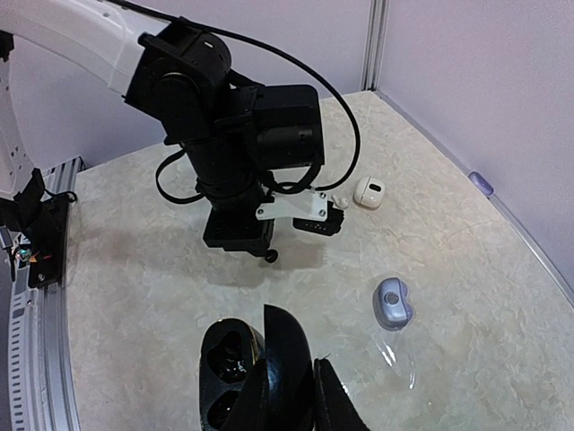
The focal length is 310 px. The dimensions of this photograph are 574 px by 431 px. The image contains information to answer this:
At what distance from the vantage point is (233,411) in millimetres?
62

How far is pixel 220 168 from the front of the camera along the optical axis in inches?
10.54

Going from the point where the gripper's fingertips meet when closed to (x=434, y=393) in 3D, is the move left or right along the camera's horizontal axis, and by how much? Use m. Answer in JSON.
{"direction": "right", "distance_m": 0.166}

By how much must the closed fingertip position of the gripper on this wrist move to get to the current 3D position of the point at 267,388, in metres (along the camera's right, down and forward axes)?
(-0.007, -0.004, -0.017)

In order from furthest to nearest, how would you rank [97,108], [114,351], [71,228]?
[97,108] > [71,228] > [114,351]

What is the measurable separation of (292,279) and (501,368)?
303 mm

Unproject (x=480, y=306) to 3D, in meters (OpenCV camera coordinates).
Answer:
(0.259, 0.124, 0.345)

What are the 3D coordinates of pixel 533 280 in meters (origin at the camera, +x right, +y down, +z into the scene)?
(0.379, 0.102, 0.361)

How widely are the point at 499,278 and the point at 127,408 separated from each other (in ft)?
1.71

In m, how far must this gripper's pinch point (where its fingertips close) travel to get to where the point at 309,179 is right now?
0.21

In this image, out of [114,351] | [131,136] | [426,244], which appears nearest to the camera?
[114,351]

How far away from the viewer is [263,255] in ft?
1.30

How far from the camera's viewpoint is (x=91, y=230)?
1.440 ft

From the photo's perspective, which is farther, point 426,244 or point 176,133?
point 426,244

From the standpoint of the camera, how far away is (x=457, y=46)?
1.460 ft

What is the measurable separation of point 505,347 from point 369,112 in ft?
1.71

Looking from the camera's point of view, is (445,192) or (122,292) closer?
(122,292)

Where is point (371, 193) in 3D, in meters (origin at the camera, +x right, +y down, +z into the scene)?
(0.125, -0.031, 0.446)

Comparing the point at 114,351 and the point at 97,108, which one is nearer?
the point at 114,351

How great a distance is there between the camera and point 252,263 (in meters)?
0.40

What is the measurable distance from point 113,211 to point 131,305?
0.19 metres

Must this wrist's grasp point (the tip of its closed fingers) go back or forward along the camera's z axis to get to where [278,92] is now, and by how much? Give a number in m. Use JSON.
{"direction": "forward", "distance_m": 0.146}

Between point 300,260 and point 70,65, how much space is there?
54.4 centimetres

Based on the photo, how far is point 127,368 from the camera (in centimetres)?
30.5

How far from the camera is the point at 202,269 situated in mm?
396

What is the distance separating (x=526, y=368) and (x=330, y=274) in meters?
0.30

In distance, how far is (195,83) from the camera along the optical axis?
19.5 cm
